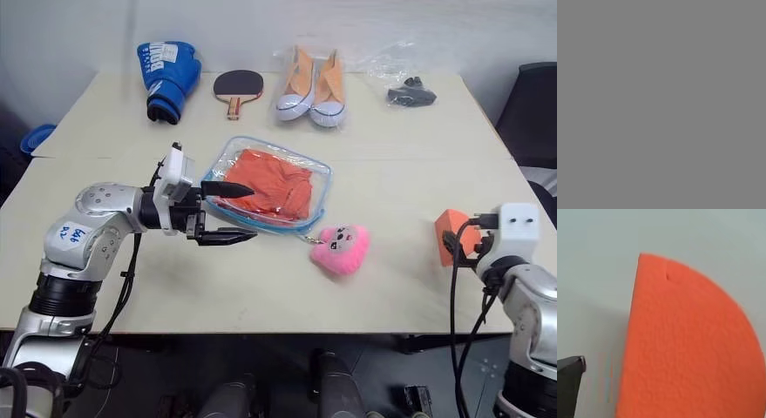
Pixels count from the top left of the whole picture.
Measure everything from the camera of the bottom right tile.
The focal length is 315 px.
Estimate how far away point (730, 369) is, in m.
0.103
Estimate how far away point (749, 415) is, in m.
0.098
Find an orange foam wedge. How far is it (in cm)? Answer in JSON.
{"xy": [686, 410], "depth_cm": 9.5}
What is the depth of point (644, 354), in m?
0.100
